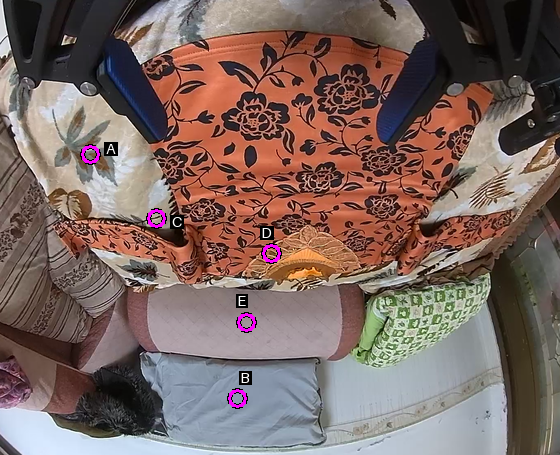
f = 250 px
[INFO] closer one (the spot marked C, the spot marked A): spot marked A
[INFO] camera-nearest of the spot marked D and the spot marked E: spot marked D
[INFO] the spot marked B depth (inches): 28
